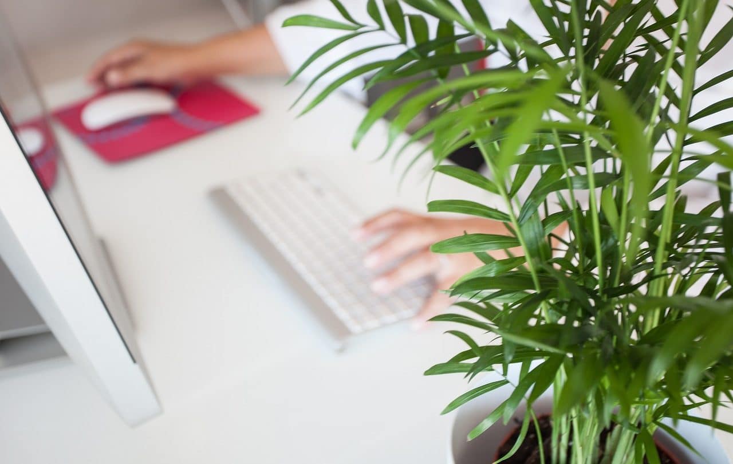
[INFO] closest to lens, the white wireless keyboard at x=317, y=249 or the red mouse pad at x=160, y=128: white wireless keyboard
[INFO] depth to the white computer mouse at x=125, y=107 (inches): 46.9
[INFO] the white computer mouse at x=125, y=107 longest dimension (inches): 4.4
